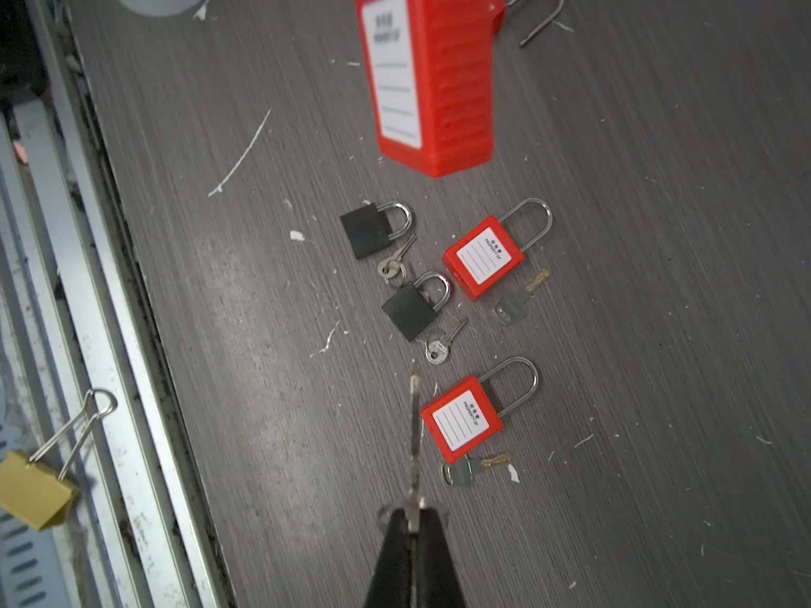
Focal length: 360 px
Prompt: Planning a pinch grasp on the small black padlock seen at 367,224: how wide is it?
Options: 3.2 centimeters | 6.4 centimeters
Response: 3.2 centimeters

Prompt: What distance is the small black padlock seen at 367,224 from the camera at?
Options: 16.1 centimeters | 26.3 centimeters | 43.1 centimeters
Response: 26.3 centimeters

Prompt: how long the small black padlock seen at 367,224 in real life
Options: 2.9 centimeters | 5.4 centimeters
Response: 5.4 centimeters

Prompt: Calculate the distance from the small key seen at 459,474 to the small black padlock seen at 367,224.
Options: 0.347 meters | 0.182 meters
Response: 0.182 meters

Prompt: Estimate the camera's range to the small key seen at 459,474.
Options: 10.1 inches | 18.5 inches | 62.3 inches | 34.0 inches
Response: 10.1 inches

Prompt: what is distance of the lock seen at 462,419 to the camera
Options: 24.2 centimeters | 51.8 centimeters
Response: 24.2 centimeters

